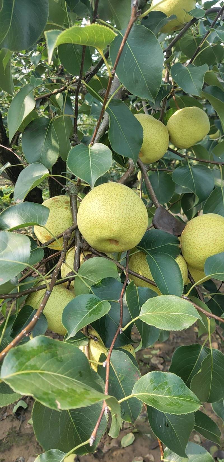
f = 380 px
- Distance (the green leaf at (139, 62), the ripe pear at (112, 217)) (centimetres): 21.4
- the cluster of pears at (173, 132) z-depth (centimetres): 71.8
- farther object (the spot at (122, 209) | the spot at (79, 364)): spot at (122, 209)
- depth of the spot at (192, 240) (centimetres): 57.2
- Distance (the spot at (122, 209), the cluster of pears at (173, 132)) (centimetres): 30.1
- the green leaf at (139, 62) distance from viewpoint (centimetres): 50.6
- 3D distance between the spot at (192, 240) and the spot at (191, 260) (centimetres): 3.5
- the spot at (191, 260) observed depth (centimetres): 58.5
